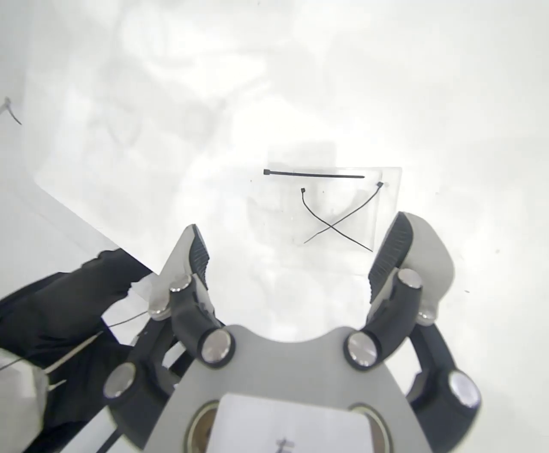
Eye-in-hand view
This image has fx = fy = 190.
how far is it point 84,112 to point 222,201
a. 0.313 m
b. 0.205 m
b

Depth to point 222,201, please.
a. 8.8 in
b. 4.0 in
a

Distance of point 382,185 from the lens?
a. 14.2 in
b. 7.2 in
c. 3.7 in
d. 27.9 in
b

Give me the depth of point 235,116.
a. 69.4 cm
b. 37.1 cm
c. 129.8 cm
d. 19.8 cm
d

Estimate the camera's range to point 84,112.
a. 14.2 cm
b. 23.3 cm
b

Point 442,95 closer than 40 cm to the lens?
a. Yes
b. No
a

